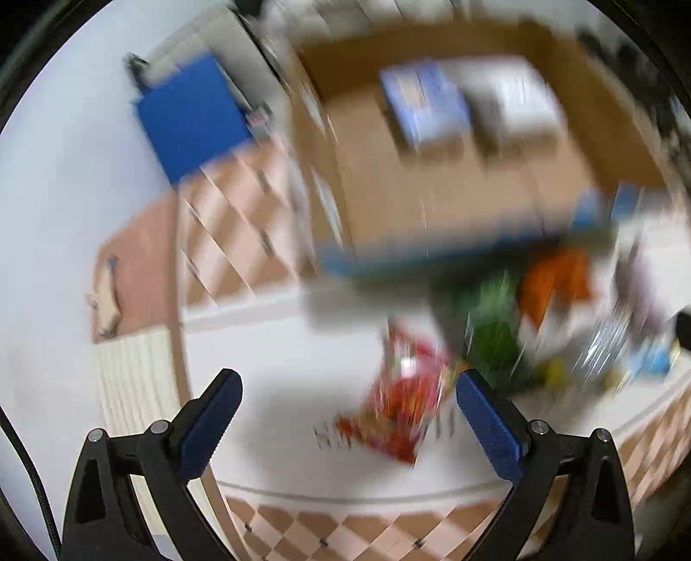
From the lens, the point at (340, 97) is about 23 cm away.
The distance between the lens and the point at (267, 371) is 22 cm.
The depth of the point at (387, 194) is 21 cm.
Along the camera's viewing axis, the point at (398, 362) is 20 cm out.
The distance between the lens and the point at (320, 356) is 21 cm.
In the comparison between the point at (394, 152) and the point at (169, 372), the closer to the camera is the point at (394, 152).
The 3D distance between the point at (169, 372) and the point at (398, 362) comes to 26 cm.
